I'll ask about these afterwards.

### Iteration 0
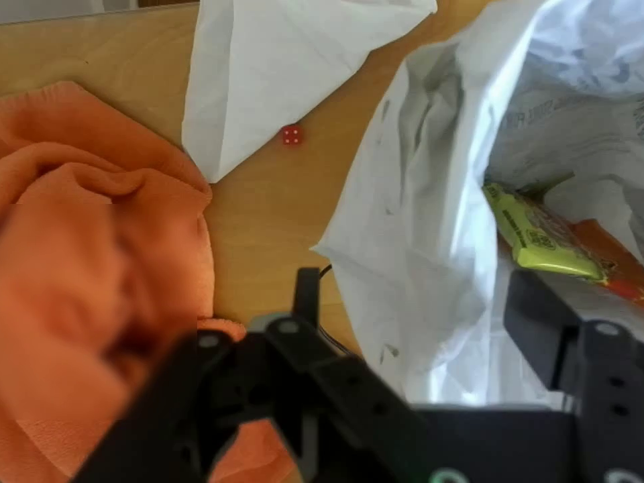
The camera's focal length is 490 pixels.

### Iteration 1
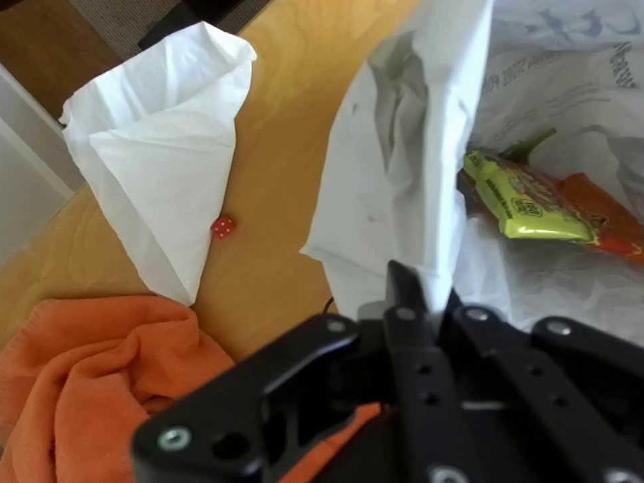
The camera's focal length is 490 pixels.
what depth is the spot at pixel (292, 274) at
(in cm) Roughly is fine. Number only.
45
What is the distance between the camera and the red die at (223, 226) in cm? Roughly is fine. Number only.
43
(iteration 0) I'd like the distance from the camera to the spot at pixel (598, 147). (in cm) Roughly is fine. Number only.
37
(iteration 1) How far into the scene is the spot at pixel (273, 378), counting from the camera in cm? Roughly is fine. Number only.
10
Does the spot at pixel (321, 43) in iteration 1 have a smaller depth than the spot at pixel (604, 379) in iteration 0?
No.
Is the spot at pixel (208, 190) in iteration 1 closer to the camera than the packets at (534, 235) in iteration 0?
No.
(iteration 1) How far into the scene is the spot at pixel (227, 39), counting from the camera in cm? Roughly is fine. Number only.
39
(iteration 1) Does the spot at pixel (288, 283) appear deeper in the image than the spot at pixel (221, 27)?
No.
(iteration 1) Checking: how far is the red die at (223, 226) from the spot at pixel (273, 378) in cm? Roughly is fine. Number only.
34
